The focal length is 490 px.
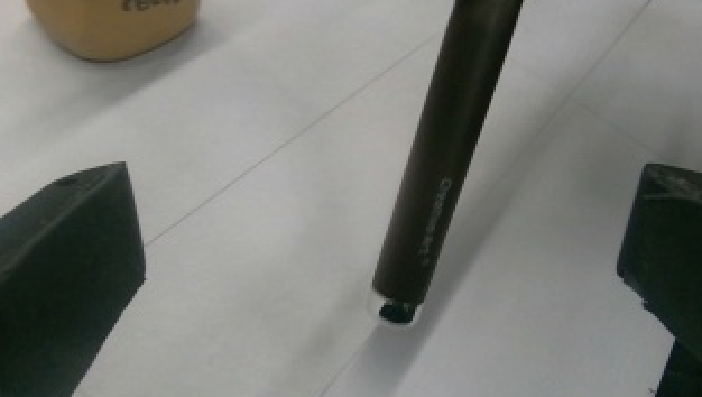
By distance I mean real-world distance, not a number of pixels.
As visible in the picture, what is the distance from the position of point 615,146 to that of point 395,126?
141 millimetres

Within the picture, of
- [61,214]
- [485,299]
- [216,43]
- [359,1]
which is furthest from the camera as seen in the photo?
[359,1]

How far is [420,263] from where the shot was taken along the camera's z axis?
0.128 metres

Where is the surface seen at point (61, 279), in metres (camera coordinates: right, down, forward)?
(-0.039, 0.011, 0.065)

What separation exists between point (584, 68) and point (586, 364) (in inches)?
8.61

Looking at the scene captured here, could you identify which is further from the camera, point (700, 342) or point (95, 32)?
point (95, 32)

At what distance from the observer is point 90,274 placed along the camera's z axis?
71 millimetres

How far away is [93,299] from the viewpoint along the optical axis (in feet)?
0.235

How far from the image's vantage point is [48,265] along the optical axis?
0.062 metres

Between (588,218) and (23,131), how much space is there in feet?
0.913

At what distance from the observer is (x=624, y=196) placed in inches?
10.78

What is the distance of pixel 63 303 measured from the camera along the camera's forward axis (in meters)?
0.066

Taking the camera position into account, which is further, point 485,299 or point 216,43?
point 216,43

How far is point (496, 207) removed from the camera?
0.816 ft

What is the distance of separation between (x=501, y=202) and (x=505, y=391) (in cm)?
9.7

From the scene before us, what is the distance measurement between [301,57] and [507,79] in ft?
0.432

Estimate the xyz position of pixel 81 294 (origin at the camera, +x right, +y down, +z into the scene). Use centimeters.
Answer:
(-3.9, 1.4, 6.9)

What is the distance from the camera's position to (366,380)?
18.3 cm

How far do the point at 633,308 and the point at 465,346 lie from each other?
9.3cm

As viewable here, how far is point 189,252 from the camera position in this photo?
200 mm

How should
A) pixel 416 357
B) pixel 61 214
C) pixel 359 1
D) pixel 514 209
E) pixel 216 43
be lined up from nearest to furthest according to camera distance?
pixel 61 214
pixel 416 357
pixel 514 209
pixel 216 43
pixel 359 1

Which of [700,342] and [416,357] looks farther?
[416,357]

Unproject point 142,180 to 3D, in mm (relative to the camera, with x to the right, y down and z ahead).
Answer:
(-92, -8, 215)
